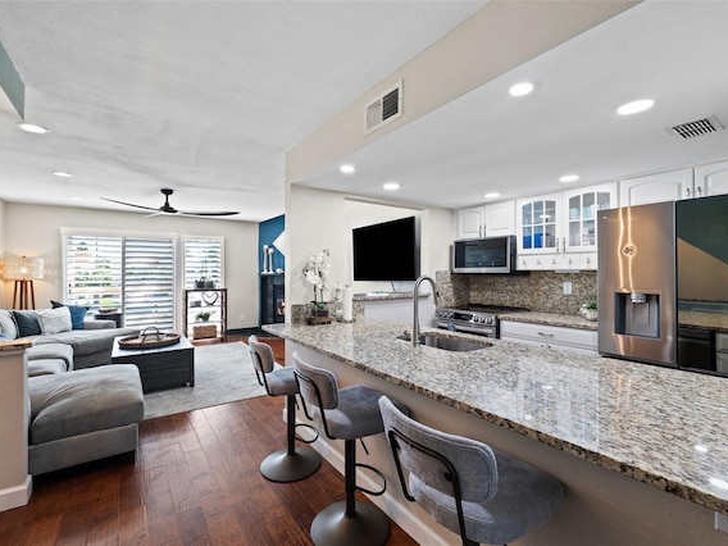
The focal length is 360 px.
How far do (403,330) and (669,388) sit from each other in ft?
5.27

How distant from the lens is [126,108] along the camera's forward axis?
7.94 ft

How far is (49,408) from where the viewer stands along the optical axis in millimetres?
2355

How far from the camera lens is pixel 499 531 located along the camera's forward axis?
3.11 feet

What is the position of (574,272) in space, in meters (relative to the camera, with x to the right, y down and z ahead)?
(2.13, -0.01, 3.57)

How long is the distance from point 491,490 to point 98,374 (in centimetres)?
318

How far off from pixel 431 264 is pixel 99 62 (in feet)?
11.0

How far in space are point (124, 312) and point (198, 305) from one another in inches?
47.6

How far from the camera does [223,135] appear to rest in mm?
2896

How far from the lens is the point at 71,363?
13.0 feet

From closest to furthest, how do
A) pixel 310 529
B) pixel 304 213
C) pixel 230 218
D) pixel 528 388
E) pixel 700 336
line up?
pixel 528 388, pixel 310 529, pixel 700 336, pixel 304 213, pixel 230 218

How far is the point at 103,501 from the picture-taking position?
2146mm

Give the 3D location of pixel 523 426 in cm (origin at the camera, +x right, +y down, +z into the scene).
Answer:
(44, 43, 99)

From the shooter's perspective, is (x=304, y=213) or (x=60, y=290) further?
(x=60, y=290)

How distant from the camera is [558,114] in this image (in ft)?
5.79

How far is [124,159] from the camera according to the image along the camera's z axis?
3.51m

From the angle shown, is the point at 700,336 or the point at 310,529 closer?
the point at 310,529

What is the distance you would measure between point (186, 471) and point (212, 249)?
5720mm

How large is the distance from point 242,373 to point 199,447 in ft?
6.41

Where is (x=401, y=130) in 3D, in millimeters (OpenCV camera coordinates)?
(212, -790, 1988)

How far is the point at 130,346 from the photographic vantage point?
404cm

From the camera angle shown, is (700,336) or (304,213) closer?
(700,336)

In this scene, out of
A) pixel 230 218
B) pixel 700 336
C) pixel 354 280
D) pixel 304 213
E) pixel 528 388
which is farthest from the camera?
pixel 230 218
